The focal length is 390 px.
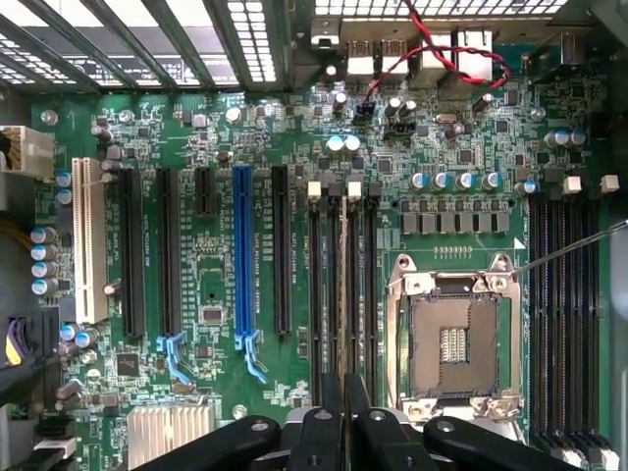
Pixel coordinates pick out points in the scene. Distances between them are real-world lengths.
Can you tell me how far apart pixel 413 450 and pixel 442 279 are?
0.459 ft

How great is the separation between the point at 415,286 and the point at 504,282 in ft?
0.16

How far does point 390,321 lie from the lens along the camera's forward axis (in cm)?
21.6

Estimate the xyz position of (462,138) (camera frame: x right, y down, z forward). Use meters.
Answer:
(0.084, -0.057, 0.217)

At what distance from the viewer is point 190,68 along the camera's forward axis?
7.23 inches

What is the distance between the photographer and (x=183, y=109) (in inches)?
8.37

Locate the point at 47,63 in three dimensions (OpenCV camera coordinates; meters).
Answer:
(-0.122, -0.081, 0.175)

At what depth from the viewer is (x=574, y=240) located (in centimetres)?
21.5

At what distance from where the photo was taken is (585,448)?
8.07 inches

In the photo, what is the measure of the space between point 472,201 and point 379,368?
108mm

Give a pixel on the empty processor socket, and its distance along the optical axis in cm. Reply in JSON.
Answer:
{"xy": [453, 343], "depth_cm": 21.7}

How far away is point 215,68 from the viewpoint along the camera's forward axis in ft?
0.62

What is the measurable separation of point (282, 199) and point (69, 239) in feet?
0.39

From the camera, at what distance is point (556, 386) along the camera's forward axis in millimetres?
217

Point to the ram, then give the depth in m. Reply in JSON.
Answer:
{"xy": [343, 295], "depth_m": 0.214}

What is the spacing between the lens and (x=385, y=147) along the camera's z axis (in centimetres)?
21.6
